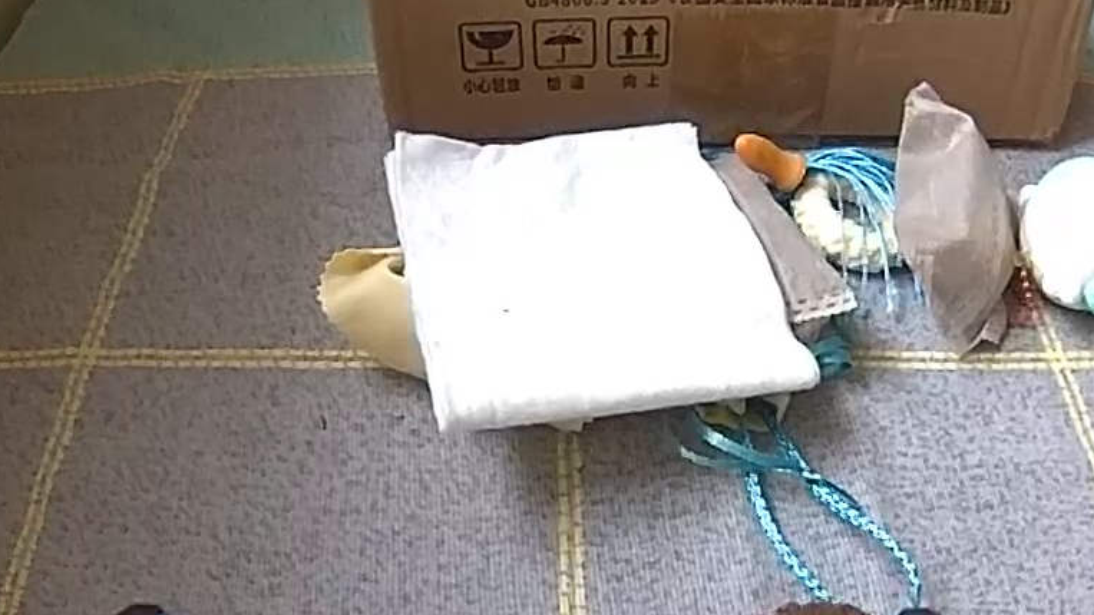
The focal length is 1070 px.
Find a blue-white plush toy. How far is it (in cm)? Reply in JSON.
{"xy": [1090, 225], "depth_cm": 29.5}
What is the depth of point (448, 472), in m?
0.28
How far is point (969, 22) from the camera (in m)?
0.33
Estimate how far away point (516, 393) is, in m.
0.25
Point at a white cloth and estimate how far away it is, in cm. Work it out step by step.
Location: (588, 271)
Edge pixels: (411, 288), (756, 240)
Size in the image = √((756 − 411)² + (288 − 240)²) = 348 px
Physical size ≈ 9.6 cm
Depth = focal length × physical size / size in the image = 1070 × 9.6 / 348 = 29.5 cm
